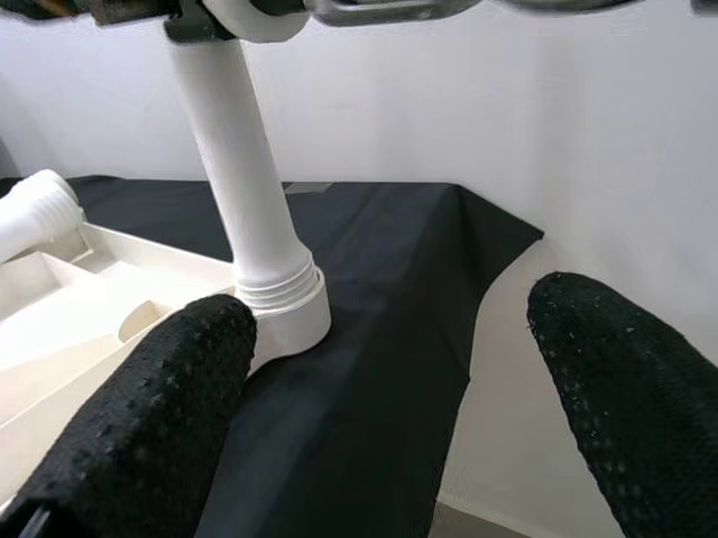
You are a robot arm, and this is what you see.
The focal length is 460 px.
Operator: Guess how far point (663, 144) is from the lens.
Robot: Looks like 0.412 meters.
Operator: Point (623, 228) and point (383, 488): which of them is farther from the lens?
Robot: Point (623, 228) is deeper.
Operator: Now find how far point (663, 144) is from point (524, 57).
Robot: approx 0.148 meters
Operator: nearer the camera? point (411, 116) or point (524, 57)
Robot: Point (524, 57).
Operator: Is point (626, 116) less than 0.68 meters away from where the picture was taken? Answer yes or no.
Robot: yes
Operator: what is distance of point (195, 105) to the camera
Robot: Looks like 0.230 meters.
